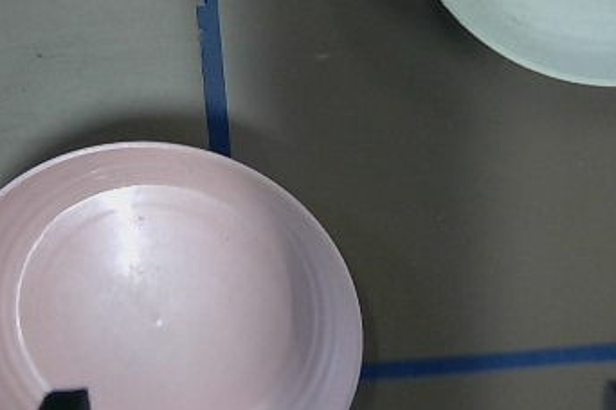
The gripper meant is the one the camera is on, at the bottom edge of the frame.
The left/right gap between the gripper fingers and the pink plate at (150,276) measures 7.7 centimeters to the left.
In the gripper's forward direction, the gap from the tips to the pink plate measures 25.0 centimeters.
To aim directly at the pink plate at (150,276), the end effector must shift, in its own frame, down.
